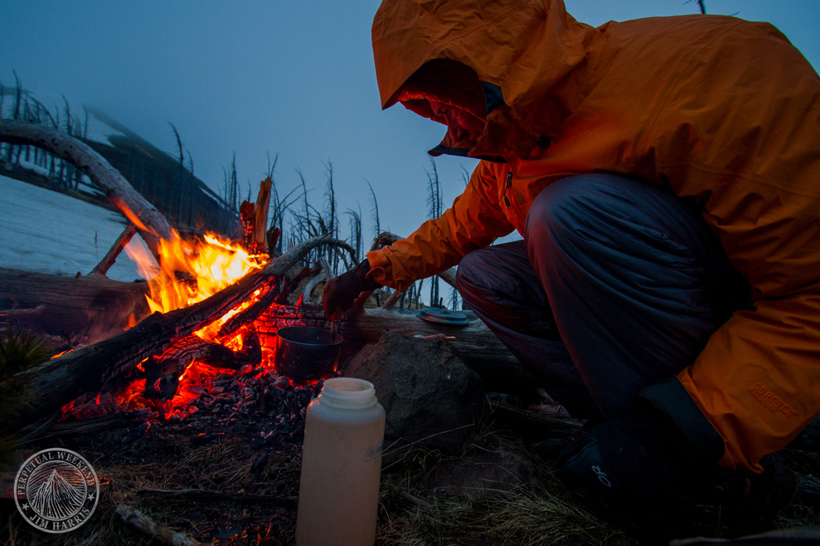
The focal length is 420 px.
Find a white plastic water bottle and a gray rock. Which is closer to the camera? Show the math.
White plastic water bottle: at (340, 466), depth ≈ 48.3 cm
Gray rock: at (420, 391), depth ≈ 72.6 cm
Comparison: 48.3 < 72.6
Closer to the camera: white plastic water bottle
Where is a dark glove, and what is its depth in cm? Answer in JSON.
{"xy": [635, 461], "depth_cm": 52.0}
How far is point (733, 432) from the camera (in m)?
0.487
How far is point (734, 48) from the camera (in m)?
0.530
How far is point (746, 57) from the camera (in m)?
0.526
